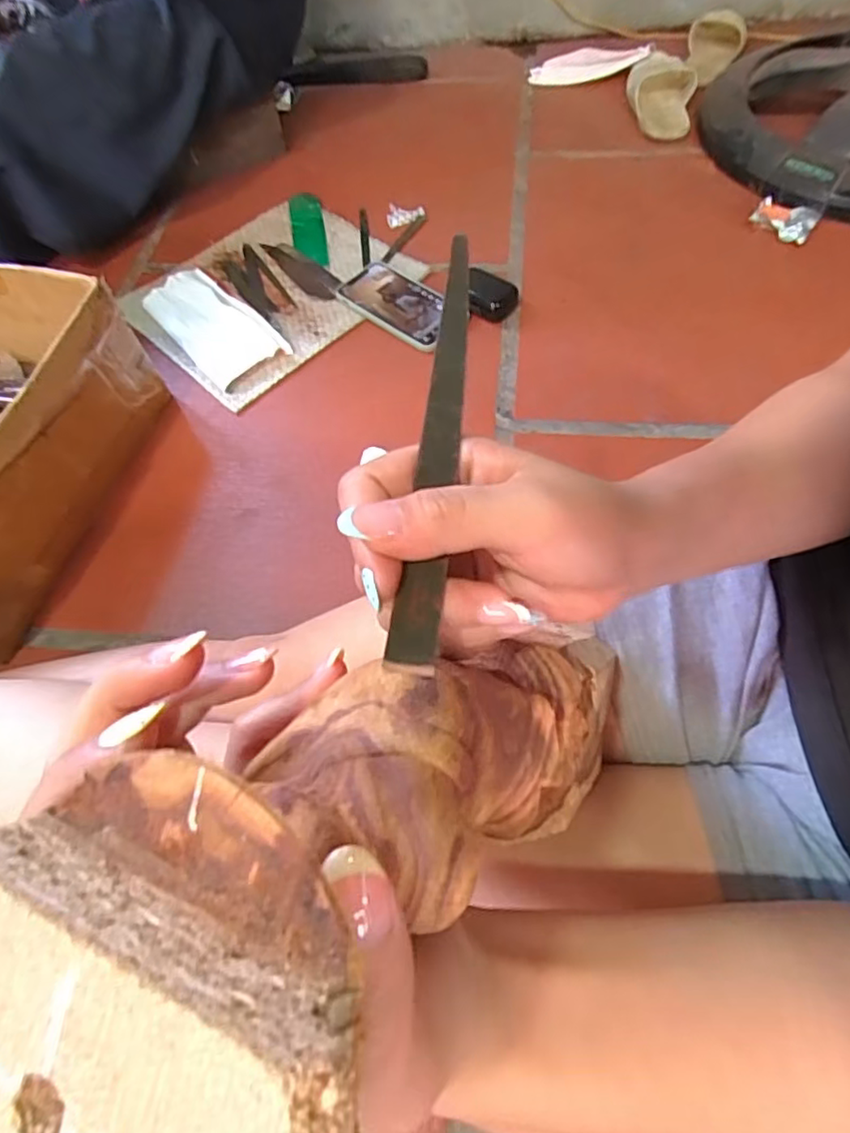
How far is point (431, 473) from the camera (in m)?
0.219
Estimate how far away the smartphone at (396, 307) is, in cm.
72.1
